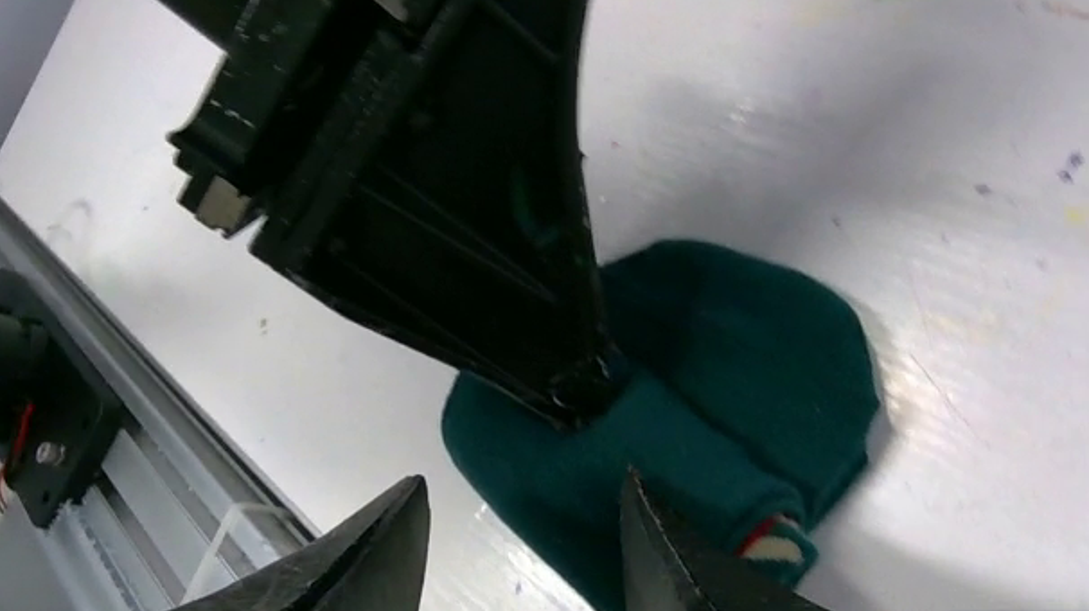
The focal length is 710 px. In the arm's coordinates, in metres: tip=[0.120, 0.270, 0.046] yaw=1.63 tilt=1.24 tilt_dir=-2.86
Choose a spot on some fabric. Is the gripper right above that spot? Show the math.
Fabric: at (741, 416)
Where the gripper would land: (562, 509)
Offset right in the picture ≈ 0.037 m
Offset up in the picture ≈ 0.022 m
Picture right, in the arm's axes = (cos(yaw), sin(yaw)) = (cos(1.63), sin(1.63)) = (-0.059, 0.998)
Picture up, in the arm's axes = (-sin(yaw), cos(yaw)) = (-0.998, -0.059)
Move = offset right * picture right + offset up * picture up = 0.037 * (-0.059, 0.998) + 0.022 * (-0.998, -0.059) = (-0.024, 0.036) m
New position = tip + move = (0.120, 0.270) + (-0.024, 0.036) = (0.096, 0.306) m
Length of the move = sqrt((-0.024)^2 + 0.036^2) = 0.043 m
Lined up (within 0.02 m)? 0.043 >= 0.02, so no
